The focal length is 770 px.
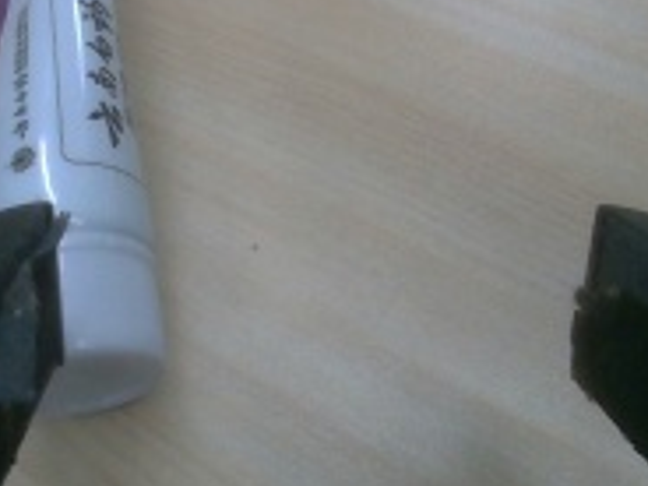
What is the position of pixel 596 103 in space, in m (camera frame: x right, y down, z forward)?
(0.057, -0.029, 0.165)

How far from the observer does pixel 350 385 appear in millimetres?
134

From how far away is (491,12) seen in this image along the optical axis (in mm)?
177

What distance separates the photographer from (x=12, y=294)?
0.074m

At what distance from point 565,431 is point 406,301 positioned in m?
0.033

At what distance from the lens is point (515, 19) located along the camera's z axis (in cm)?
17.6

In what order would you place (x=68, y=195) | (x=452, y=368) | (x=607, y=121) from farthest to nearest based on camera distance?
(x=607, y=121) → (x=452, y=368) → (x=68, y=195)

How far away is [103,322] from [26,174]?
0.027 metres

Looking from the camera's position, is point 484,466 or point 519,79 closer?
point 484,466

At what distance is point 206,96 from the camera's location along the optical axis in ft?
0.535

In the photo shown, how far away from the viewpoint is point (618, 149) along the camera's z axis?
159 millimetres

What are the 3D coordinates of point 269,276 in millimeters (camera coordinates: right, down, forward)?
(-10, 6, 144)

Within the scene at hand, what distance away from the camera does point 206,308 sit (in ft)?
0.459

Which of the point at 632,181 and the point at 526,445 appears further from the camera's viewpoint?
the point at 632,181

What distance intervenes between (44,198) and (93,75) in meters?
0.026

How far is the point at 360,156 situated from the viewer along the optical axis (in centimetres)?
15.7

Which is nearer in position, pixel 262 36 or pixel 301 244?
pixel 301 244

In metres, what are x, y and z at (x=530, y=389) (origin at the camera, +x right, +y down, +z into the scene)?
(0.034, 0.024, 0.135)

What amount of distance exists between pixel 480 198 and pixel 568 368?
0.117 ft

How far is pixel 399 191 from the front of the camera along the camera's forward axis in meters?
0.153

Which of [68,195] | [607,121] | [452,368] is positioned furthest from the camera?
[607,121]

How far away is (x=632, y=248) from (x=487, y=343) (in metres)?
0.055

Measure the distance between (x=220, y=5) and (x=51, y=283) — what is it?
0.110 metres
